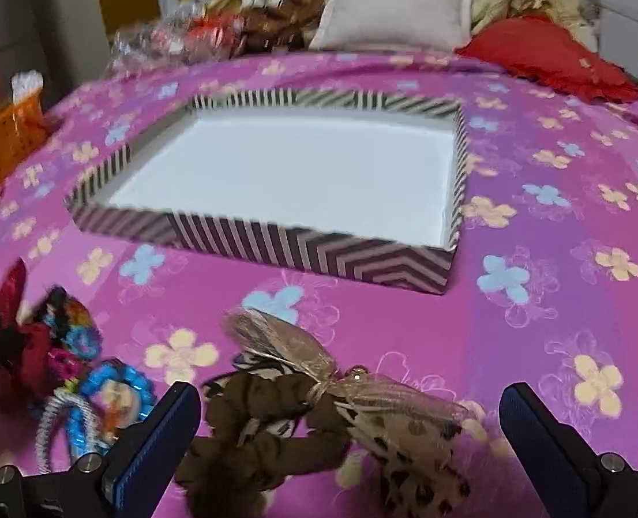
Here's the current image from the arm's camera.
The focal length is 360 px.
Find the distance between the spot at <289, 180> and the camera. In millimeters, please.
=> 300mm.
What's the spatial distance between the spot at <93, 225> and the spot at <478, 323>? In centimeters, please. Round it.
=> 31cm.
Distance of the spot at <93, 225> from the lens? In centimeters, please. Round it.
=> 27cm.
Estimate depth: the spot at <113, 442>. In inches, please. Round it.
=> 6in.
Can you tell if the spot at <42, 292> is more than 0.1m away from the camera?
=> Yes.
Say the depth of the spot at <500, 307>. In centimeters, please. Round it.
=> 19cm.
